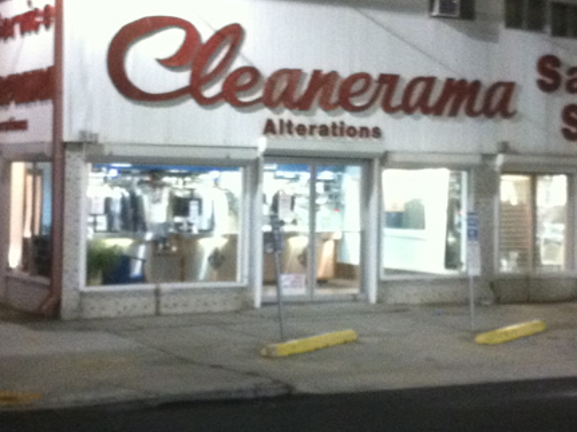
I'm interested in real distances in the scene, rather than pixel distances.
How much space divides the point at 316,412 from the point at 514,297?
31.7 feet

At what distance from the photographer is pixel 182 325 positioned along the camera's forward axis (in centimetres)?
1789

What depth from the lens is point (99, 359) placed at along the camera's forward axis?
15045 mm

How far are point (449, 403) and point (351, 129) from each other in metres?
7.47

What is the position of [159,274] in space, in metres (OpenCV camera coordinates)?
(-1.79, 0.82, 18.68)

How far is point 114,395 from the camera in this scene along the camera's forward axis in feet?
42.6

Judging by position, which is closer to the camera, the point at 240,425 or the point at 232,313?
the point at 240,425

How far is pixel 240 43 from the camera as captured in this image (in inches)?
739

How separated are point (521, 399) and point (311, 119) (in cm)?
726

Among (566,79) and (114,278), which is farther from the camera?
(566,79)

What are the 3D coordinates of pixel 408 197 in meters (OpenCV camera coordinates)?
(1.89, -0.30, 20.87)

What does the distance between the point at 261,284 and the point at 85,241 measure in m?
2.80

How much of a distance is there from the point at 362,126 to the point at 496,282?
3.54 metres

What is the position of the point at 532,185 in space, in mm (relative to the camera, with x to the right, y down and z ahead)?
(4011, -507, 21842)

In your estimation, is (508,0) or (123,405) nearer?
(123,405)

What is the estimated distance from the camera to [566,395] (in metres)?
13.6

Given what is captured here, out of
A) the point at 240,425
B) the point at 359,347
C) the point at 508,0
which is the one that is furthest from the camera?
the point at 508,0

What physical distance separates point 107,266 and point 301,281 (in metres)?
3.11

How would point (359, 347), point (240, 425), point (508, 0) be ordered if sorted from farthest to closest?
point (508, 0)
point (359, 347)
point (240, 425)

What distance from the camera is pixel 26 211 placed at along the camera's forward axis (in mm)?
19438

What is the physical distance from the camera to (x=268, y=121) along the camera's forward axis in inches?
751

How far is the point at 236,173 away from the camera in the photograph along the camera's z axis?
19.1 meters

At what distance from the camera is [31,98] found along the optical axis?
18.7 metres
